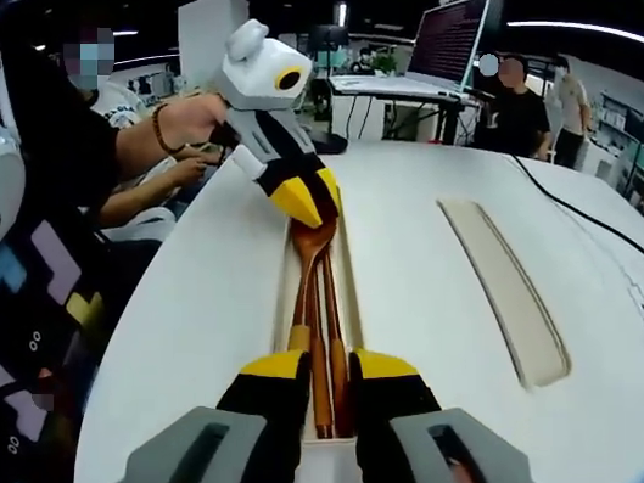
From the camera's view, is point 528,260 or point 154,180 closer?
point 528,260

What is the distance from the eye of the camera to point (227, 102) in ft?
0.665

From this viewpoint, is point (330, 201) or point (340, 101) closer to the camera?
point (330, 201)

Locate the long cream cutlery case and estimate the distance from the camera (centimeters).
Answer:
(287, 263), 21.2 centimeters

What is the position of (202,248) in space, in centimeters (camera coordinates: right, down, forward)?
(-11.5, 0.7, 22.9)

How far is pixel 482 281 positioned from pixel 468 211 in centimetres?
11.9

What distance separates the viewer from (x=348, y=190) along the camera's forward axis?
313mm

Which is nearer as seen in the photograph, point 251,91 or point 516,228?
point 251,91

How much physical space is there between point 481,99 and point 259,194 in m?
1.904

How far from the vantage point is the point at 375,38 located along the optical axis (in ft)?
12.799

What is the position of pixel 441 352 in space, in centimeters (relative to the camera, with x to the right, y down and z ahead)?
(7.7, 7.3, 14.3)

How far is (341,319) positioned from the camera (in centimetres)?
16.7

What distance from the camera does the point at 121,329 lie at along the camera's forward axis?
15.1 cm

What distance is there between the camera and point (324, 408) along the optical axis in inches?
4.38

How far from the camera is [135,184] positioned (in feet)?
1.756

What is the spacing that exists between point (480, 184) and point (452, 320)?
0.273 metres

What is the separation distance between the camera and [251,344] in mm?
153

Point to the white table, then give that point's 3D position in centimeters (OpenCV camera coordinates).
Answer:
(407, 248), at (7.7, 0.7, 22.4)

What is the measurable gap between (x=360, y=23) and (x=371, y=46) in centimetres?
58.3
